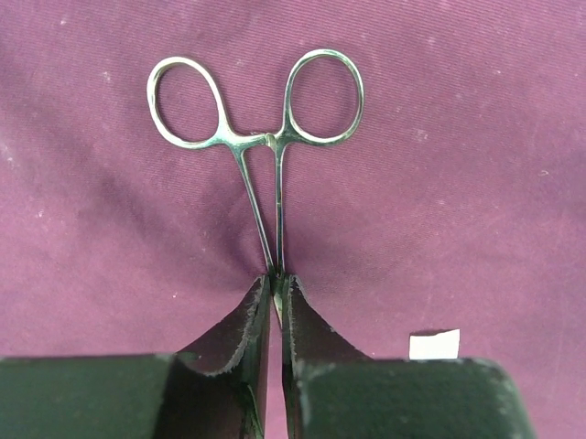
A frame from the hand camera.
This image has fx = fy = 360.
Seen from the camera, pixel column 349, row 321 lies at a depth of 162 millimeters.
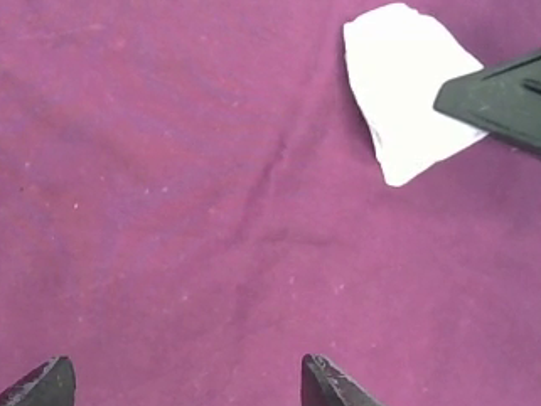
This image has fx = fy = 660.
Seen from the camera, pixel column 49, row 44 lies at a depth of 246 millimeters.
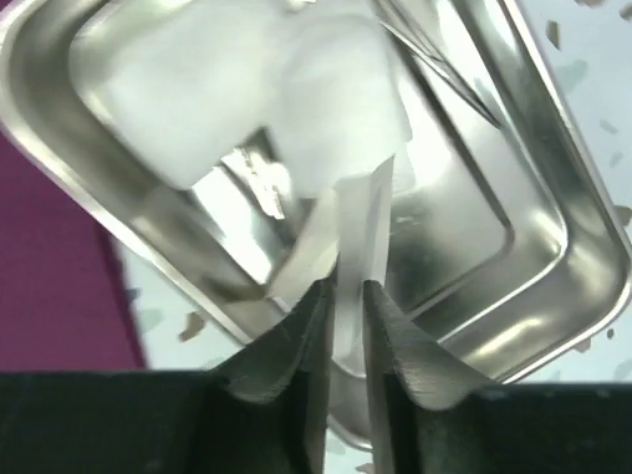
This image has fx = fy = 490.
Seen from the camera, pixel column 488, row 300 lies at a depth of 262 millimeters.
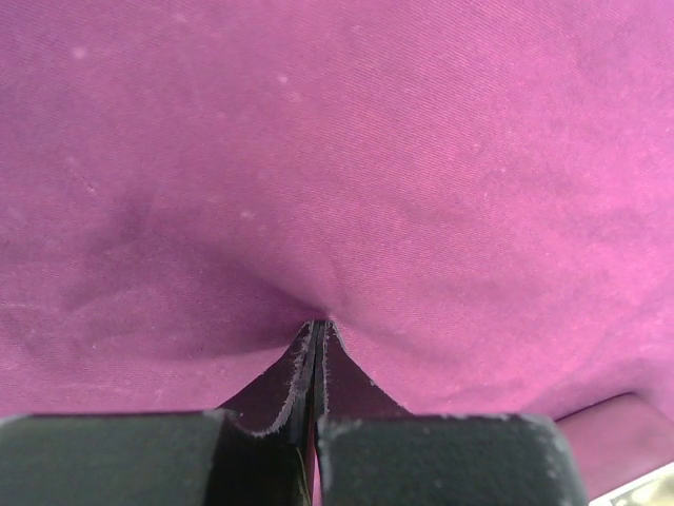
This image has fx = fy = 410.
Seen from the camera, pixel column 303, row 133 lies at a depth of 110 millimeters.
